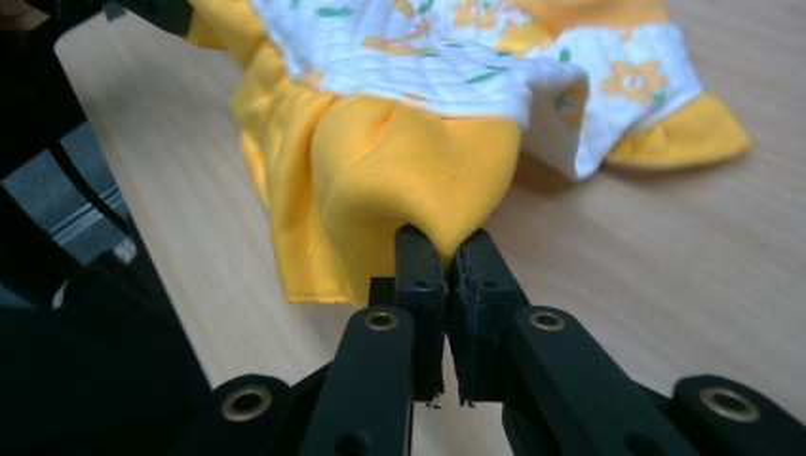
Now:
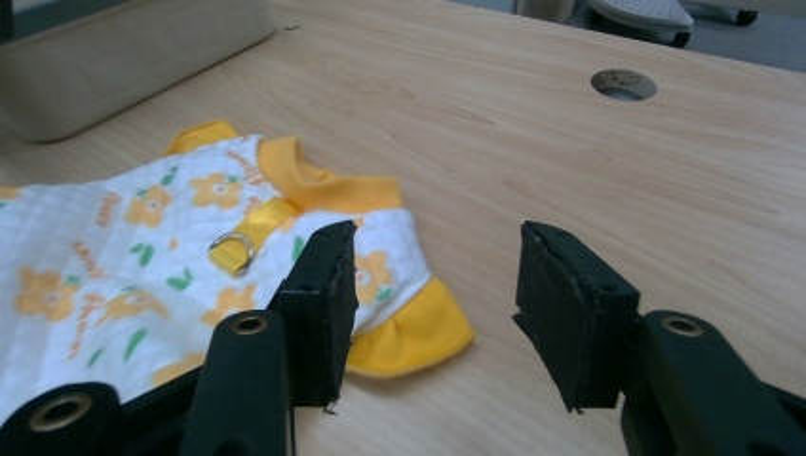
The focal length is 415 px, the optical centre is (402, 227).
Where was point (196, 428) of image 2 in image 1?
on the gripper
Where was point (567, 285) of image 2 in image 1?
on the gripper
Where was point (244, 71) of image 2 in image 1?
out of view
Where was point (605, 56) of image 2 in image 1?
out of view
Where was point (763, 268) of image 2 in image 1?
out of view
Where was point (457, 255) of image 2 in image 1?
[725, 79]
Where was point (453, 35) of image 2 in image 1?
out of view
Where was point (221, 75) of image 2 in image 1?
out of view
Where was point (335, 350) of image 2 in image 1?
on the gripper
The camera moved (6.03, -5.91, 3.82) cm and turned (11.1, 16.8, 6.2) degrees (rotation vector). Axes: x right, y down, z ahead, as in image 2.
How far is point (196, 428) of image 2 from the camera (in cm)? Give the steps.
In image 1: it moves with the camera, so can't triangulate
Depth by eye ≈ 4.8 cm
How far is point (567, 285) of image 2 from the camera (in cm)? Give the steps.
In image 1: it moves with the camera, so can't triangulate
Depth by eye ≈ 7.7 cm
